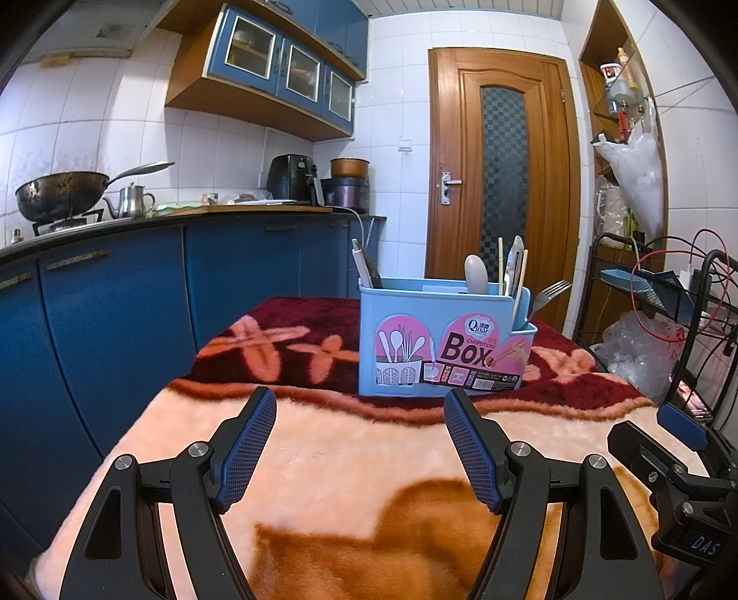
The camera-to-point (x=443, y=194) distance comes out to 135.2 centimetres.
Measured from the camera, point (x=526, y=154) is 114.3 centimetres away.
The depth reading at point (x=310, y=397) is 25.6 centimetres.
